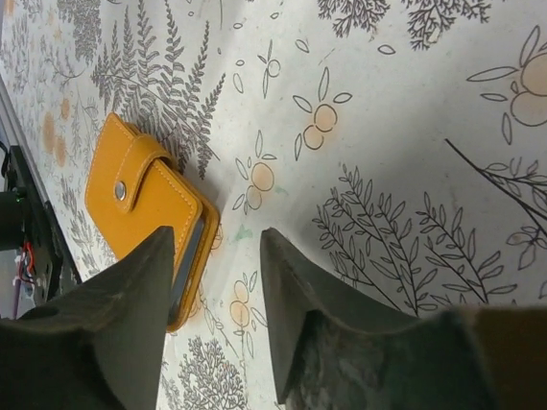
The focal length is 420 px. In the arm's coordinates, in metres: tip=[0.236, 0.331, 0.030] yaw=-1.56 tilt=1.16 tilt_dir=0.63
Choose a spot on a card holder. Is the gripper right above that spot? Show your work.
Card holder: at (142, 198)
Where the gripper would land: (265, 229)
Error right in the image: about -0.064 m
Error up in the image: about 0.010 m
Image right, in the arm's axes = (cos(yaw), sin(yaw)) = (cos(-1.56), sin(-1.56)) = (0.011, -1.000)
Image up, in the arm's axes = (-sin(yaw), cos(yaw)) = (1.000, 0.011)
Move = error right * image right + error up * image up = -0.064 * (0.011, -1.000) + 0.010 * (1.000, 0.011) = (0.009, 0.064) m
Goal = tip + move = (0.236, 0.331) + (0.009, 0.064) = (0.245, 0.395) m
Distance to move = sqrt(0.009^2 + 0.064^2) = 0.065 m
Lined up (within 0.02 m)? 0.065 >= 0.02, so no
